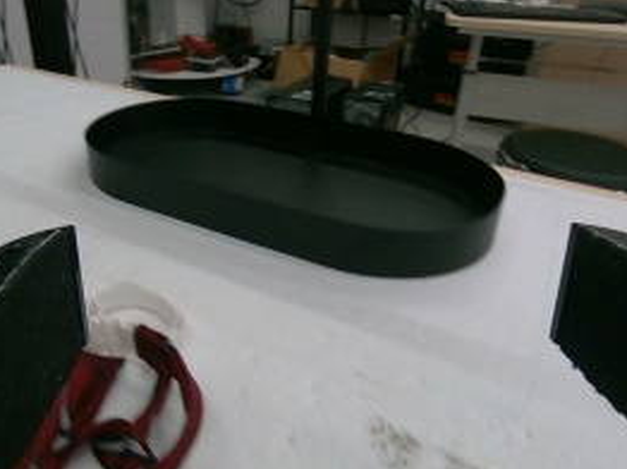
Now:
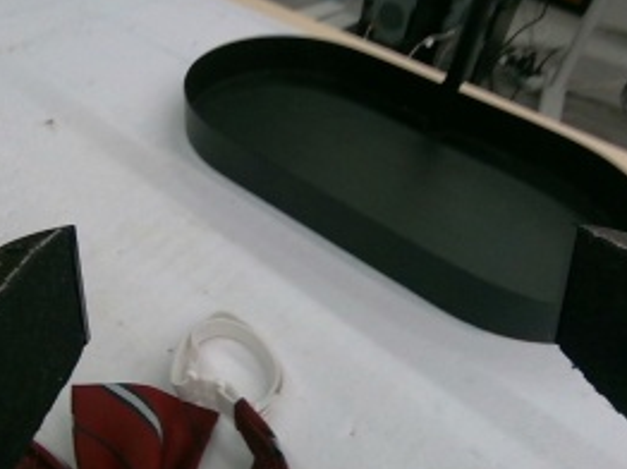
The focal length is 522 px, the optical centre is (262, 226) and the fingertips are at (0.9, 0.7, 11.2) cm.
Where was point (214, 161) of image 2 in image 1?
[116, 192]
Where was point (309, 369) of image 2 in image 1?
[211, 320]
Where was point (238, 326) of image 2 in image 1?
[140, 291]
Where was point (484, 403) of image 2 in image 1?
[373, 324]
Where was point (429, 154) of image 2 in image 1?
[312, 170]
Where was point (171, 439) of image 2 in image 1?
[77, 377]
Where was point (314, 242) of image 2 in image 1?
[212, 237]
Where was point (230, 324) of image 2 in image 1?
[134, 290]
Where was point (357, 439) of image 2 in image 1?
[258, 363]
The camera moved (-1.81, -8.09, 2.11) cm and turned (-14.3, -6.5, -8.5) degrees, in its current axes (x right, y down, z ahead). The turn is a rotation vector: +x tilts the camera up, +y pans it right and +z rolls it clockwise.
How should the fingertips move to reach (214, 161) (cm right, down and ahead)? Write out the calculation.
Same point in image 1: (116, 192)
Lens distortion: small
Without the rotation = (116, 192) rotated by (14.3, 6.5, 8.5) degrees = (189, 41)
Disparity in y = 41 − 161 = -120 px
Pixels from centre = 41 − 226 = -185 px
Depth = (focal length × move down − pixels from centre × move ahead) ÷ disparity = (522 × (-8.09) − (-185) × 2.11) ÷ (-120) = (-4222.98 − (-390.35)) ÷ (-120) = -3832.63 ÷ (-120) = 31.9 cm
Right of the camera = (x − centre x) × depth ÷ focal length = (214 − 262) × 31.9 ÷ 522 = -2.9 cm
Down from the camera = (y − centre y) × depth ÷ focal length = (161 − 226) × 31.9 ÷ 522 = -4.0 cm
Offset = (right, down, depth) − fingertips = (-2.9, -4.0, 31.9) − (0.9, 0.7, 11.2) = (-3.8, -4.7, 20.7) cm
Would closing now pinch that exact spot? no
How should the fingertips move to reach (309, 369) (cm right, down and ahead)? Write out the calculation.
Same point in image 1: (211, 320)
Lens distortion: small
Without the rotation = (211, 320) rotated by (14.3, 6.5, 8.5) degrees = (267, 185)
Disparity in y = 185 − 369 = -184 px
Pixels from centre = 185 − 226 = -41 px
Depth = (focal length × move down − pixels from centre × move ahead) ÷ disparity = (522 × (-8.09) − (-41) × 2.11) ÷ (-184) = (-4222.98 − (-86.51)) ÷ (-184) = -4136.47 ÷ (-184) = 22.5 cm
Right of the camera = (x − centre x) × depth ÷ focal length = (309 − 262) × 22.5 ÷ 522 = 2.0 cm
Down from the camera = (y − centre y) × depth ÷ focal length = (369 − 226) × 22.5 ÷ 522 = 6.2 cm
Offset = (right, down, depth) − fingertips = (2.0, 6.2, 22.5) − (0.9, 0.7, 11.2) = (1.1, 5.5, 11.3) cm
Would closing now pinch that exact spot? no
